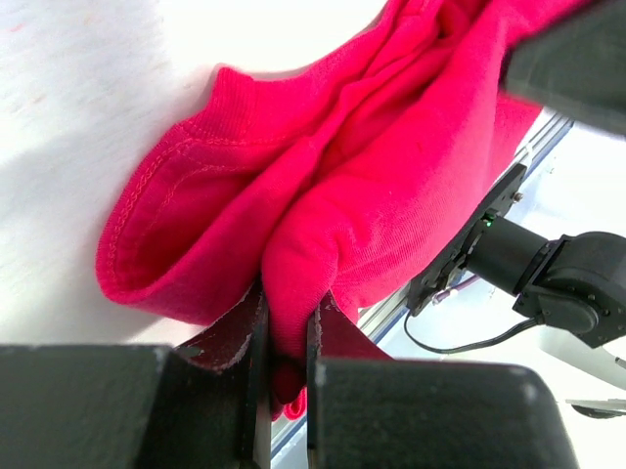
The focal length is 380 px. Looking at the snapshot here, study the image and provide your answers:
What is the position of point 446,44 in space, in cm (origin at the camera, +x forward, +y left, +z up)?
(15.6, -5.5, 7.9)

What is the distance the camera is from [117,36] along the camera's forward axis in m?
0.088

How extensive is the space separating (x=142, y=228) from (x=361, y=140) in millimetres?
85

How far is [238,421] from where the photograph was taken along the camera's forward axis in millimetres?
58

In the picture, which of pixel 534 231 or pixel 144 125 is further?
pixel 534 231

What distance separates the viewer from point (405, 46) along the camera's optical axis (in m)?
0.151

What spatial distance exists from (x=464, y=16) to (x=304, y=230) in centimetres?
11.9

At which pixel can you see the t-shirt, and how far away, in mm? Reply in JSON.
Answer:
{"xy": [372, 176], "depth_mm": 133}

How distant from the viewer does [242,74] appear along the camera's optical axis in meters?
0.109

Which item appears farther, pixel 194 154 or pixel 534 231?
pixel 534 231

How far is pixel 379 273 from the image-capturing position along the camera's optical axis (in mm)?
140

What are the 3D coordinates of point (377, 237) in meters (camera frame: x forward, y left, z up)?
(0.128, -0.022, 0.000)

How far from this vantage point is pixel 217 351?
0.075 m

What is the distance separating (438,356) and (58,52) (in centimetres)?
56.1

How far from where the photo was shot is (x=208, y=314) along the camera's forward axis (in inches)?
5.41

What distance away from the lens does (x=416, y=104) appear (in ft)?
0.467

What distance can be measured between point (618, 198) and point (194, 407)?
0.692 m

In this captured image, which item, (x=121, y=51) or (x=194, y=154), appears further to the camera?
(x=194, y=154)
